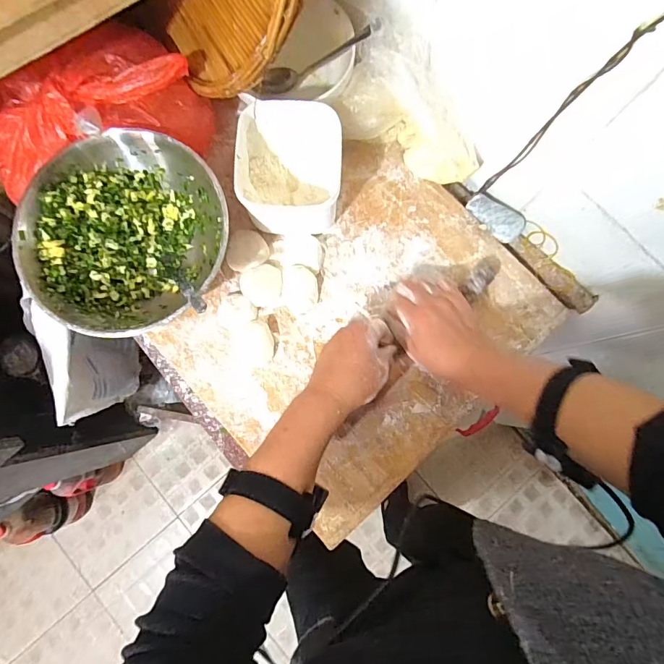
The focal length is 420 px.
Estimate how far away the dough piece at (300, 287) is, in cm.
50.0
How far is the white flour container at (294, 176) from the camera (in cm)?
48.3
